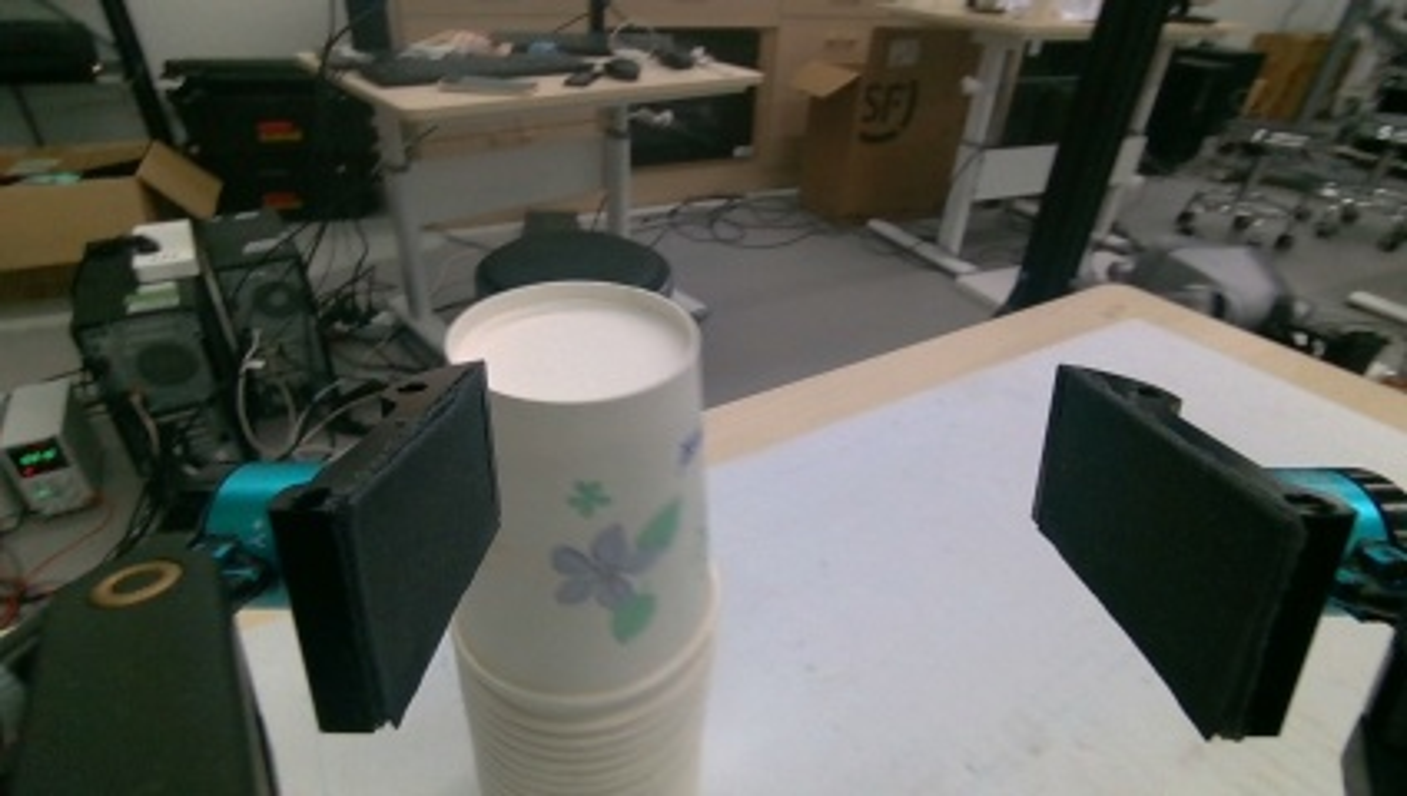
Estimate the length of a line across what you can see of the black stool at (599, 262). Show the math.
True span ≈ 29.6 cm
Opposite edges: (482, 264), (664, 261)
Apparent span = sqrt((664 - 482)^2 + (264 - 261)^2) = 182 px
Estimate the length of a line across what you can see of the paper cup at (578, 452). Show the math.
True span ≈ 9.7 cm
Opposite edges: (572, 282), (587, 690)
Apparent span = sqrt((587 - 572)^2 + (690 - 282)^2) = 408 px
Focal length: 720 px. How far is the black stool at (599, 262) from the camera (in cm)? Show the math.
Depth = focal length * true span / apparent span = 720 * 29.6 / 182 = 117.1 cm
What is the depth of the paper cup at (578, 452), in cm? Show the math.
Depth = focal length * true span / apparent span = 720 * 9.7 / 408 = 17.1 cm
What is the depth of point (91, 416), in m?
1.373
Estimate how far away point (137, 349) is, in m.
1.128
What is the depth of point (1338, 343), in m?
1.592
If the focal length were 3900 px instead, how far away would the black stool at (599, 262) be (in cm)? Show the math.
Depth = focal length * true span / apparent span = 3900 * 29.6 / 182 = 634.3 cm
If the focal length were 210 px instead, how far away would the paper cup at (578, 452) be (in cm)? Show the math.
Depth = focal length * true span / apparent span = 210 * 9.7 / 408 = 5.0 cm
